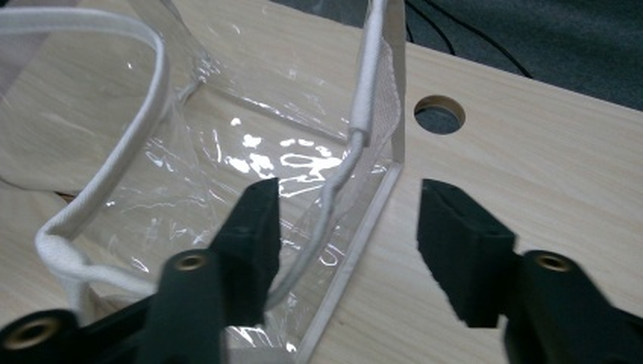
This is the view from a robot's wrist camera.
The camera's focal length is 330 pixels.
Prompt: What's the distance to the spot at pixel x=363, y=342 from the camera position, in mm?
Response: 239

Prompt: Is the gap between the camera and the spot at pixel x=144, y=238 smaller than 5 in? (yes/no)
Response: No.

